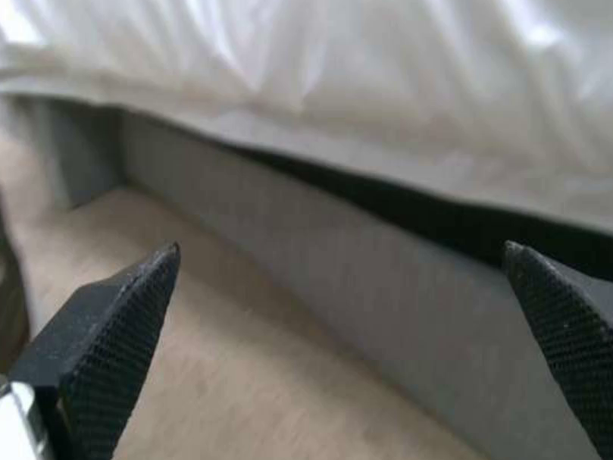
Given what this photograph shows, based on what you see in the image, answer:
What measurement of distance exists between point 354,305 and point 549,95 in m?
0.332

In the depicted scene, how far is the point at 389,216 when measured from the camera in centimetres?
46.5

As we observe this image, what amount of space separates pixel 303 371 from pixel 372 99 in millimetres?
304

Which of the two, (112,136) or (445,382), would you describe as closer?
(445,382)

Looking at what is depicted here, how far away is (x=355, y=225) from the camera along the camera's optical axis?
0.504 meters

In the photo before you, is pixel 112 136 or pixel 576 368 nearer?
pixel 576 368

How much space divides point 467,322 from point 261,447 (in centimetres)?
27.4

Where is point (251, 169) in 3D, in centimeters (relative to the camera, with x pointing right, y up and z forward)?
(-9.2, 7.6, 62.4)

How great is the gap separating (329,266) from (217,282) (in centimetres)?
21.2

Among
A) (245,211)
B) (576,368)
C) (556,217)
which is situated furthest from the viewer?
(245,211)

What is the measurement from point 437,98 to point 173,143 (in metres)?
0.550

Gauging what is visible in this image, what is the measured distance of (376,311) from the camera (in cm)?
52.2

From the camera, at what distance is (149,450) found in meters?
0.418

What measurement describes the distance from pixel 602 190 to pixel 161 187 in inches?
29.48

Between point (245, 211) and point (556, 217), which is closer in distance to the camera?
point (556, 217)

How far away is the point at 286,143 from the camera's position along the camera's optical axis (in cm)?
45.1

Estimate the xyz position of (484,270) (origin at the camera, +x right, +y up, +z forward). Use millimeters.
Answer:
(202, -35, 411)

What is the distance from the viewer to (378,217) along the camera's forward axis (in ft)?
1.564

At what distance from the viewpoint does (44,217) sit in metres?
0.723

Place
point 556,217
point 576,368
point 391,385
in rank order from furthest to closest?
point 391,385
point 556,217
point 576,368

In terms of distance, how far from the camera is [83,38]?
0.530 metres

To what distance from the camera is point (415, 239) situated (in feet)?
1.480

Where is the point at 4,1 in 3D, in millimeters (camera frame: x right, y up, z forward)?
(-441, 251, 547)
